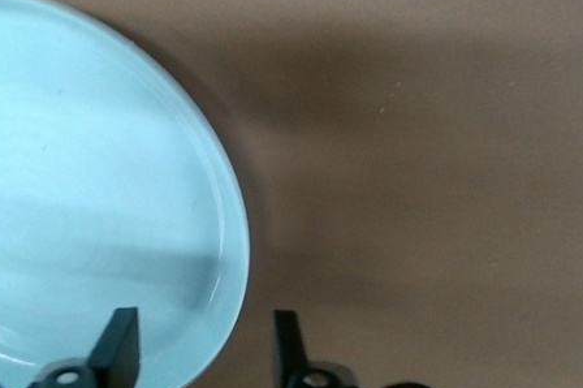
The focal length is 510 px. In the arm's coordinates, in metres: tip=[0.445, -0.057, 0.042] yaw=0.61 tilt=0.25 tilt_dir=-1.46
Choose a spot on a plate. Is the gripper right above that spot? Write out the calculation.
Plate: at (25, 181)
Spot straight below the gripper: (224, 278)
Offset right in the picture ≈ -0.082 m
Offset up in the picture ≈ 0.035 m
Picture right, in the arm's axes = (cos(yaw), sin(yaw)) = (cos(0.61), sin(0.61)) = (0.820, 0.573)
Picture up, in the arm's axes = (-sin(yaw), cos(yaw)) = (-0.573, 0.820)
Move = offset right × picture right + offset up × picture up = -0.082 × (0.820, 0.573) + 0.035 × (-0.573, 0.820) = (-0.087, -0.018) m
Goal = tip + move = (0.445, -0.057) + (-0.087, -0.018) = (0.358, -0.075) m
Distance to move = √((-0.087)² + (-0.018)²) = 0.089 m
Lined up (within 0.02 m)? 0.089 ≥ 0.02, so no
